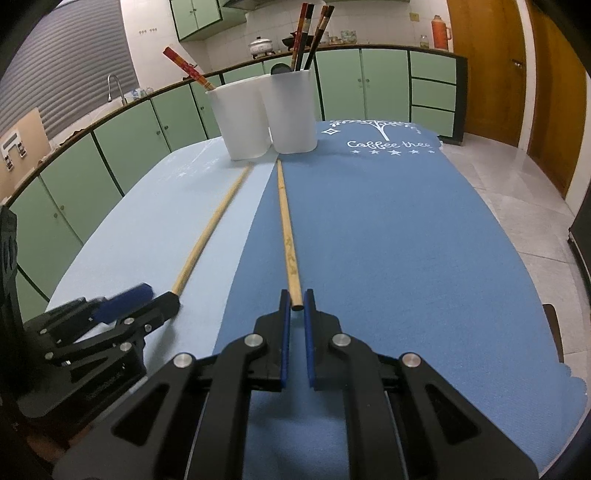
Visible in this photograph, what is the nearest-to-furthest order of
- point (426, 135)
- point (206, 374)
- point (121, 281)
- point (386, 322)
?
point (206, 374)
point (386, 322)
point (121, 281)
point (426, 135)

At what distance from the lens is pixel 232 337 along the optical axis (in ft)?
0.427

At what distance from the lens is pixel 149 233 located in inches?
9.19

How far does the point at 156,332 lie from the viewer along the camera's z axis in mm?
137

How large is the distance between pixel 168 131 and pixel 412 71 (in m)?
1.862

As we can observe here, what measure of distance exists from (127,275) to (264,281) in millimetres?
158

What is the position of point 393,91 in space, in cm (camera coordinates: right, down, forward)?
(74.3, -114.2, 133.0)

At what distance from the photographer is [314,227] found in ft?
0.628

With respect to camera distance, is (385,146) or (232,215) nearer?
(232,215)

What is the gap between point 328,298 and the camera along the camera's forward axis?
14.1 centimetres

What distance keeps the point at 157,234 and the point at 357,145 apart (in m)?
0.294

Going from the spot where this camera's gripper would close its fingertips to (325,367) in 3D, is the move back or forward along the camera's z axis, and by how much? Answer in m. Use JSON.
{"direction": "back", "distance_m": 0.062}

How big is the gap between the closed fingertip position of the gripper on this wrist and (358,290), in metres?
0.041

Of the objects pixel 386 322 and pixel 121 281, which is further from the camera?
pixel 121 281

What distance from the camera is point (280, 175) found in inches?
10.30

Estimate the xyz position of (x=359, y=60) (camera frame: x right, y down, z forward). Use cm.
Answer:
(47.6, -135.6, 124.5)

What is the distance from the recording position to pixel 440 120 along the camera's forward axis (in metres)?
1.324

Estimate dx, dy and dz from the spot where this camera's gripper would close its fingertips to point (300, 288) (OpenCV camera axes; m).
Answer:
(0.002, -0.005, 0.021)

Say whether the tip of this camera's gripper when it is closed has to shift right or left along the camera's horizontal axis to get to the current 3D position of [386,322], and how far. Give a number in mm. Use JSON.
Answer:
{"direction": "right", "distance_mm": 52}

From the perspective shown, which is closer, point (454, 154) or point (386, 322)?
point (386, 322)

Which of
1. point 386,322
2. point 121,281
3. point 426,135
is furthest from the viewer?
point 426,135

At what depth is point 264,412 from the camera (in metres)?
0.095

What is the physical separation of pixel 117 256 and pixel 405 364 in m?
0.301

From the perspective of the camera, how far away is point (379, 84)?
4.376ft

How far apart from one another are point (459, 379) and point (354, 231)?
13.6cm

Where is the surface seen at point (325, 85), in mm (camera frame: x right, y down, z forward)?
(235, -1259, 1502)

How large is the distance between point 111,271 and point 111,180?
1349mm
